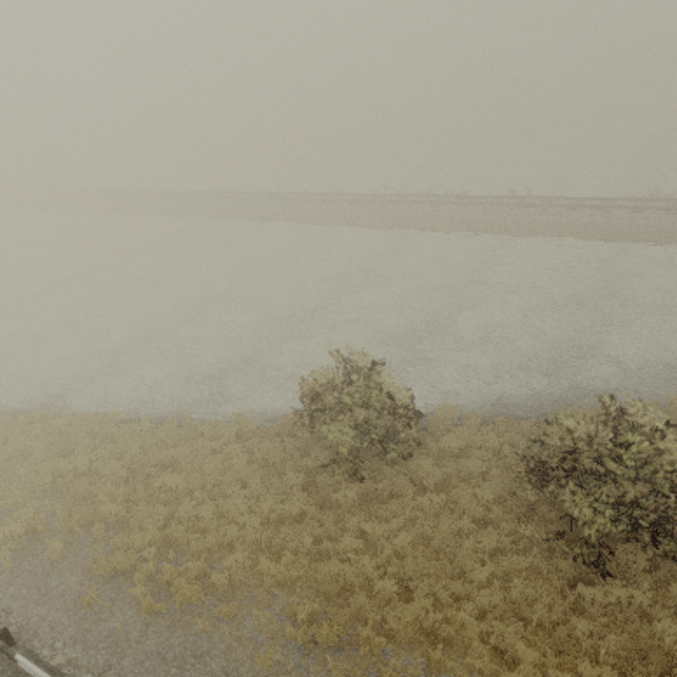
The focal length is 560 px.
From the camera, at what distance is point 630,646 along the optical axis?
10.0m

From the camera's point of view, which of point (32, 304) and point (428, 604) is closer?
point (428, 604)

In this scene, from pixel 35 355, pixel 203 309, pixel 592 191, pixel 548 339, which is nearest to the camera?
pixel 548 339

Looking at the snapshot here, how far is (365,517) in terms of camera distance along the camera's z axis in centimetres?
1286

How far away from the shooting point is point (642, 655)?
9.68 meters

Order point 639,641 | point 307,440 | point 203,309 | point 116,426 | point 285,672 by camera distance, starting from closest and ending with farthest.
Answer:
point 285,672 < point 639,641 < point 307,440 < point 116,426 < point 203,309

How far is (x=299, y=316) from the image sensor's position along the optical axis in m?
24.1

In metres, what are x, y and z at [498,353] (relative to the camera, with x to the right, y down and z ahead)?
(5.30, 0.57, 20.21)

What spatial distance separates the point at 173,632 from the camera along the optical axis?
10.1m

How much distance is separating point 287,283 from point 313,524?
16952mm

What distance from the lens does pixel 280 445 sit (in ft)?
48.7

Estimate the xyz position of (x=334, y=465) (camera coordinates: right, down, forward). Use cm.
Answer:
(-17, 327, 1429)

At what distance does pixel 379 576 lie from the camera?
11.4 m

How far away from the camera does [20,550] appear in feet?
39.0

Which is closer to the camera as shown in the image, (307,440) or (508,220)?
(307,440)

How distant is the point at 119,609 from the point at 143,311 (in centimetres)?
1761

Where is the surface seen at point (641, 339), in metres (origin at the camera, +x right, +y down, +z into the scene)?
(9.89, 0.12, 20.52)

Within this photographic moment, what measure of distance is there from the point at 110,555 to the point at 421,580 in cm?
654

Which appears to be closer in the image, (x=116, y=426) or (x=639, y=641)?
(x=639, y=641)
